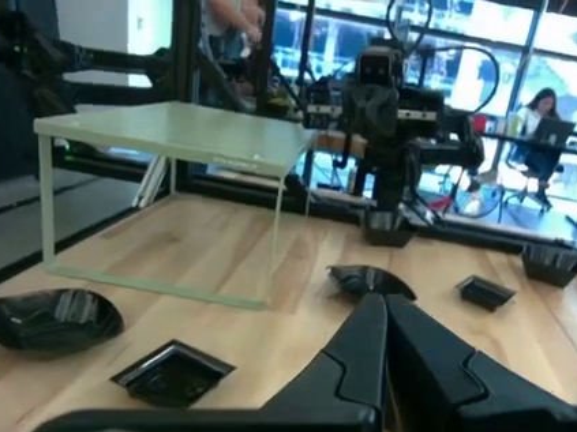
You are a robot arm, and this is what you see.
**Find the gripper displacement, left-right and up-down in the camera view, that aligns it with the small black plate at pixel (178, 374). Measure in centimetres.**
13.9 cm left, 15.0 cm down

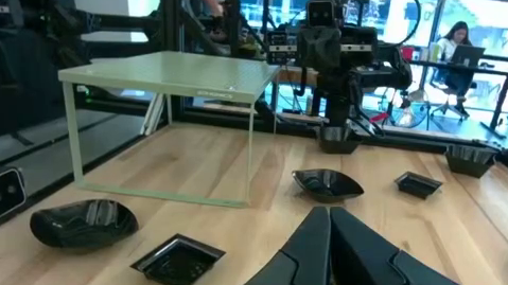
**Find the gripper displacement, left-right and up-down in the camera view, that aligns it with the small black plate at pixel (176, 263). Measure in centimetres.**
13.1 cm left, 14.5 cm down

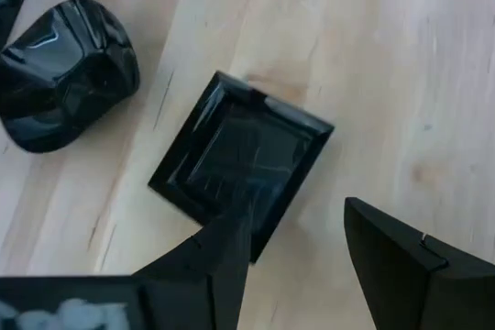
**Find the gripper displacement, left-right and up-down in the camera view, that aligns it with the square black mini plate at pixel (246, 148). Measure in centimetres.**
2.4 cm left, 1.6 cm up

